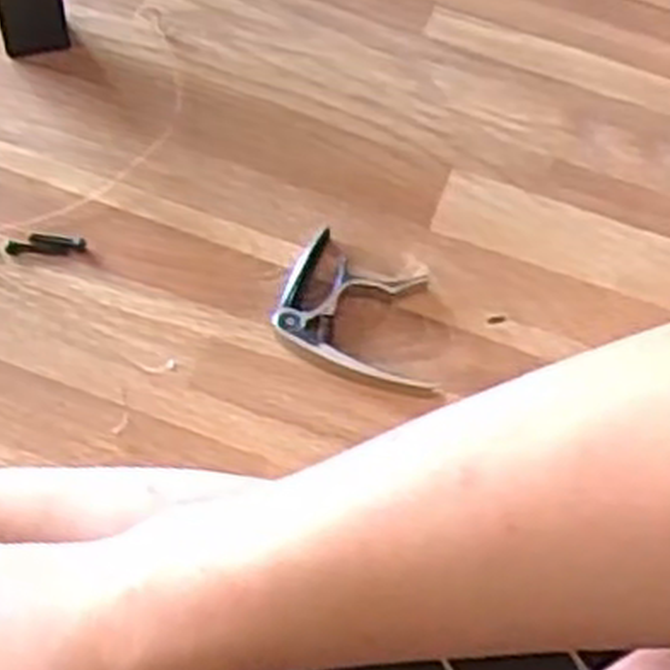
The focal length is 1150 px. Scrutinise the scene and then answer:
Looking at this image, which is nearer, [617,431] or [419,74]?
[617,431]

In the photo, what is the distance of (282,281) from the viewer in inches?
23.25

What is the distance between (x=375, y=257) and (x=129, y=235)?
129 mm

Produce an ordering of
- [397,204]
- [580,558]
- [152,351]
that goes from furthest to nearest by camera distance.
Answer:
[397,204]
[152,351]
[580,558]

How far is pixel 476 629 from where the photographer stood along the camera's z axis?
0.869 ft

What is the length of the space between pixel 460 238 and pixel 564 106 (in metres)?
0.12

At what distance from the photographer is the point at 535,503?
255 millimetres

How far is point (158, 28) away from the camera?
2.168 ft

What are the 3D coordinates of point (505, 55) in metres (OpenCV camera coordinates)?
(0.100, -0.165, 0.677)

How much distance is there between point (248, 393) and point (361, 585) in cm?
30.6

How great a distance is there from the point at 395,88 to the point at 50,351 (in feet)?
0.82

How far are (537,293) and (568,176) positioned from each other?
3.17 inches

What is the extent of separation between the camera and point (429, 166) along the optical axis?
2.077 feet

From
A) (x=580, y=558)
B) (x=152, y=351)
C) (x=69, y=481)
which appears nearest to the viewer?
(x=580, y=558)

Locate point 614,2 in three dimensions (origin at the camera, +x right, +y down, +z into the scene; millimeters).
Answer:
(172, -205, 707)

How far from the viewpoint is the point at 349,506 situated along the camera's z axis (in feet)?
0.86

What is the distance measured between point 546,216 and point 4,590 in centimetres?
42.1

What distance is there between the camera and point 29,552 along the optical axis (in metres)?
0.29

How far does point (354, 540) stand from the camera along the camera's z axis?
25.6 cm

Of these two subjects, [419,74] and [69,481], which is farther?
[419,74]

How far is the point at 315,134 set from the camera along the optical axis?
2.092ft

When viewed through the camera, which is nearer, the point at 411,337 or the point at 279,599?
the point at 279,599

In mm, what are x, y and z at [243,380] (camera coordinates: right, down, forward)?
(-45, 22, 560)
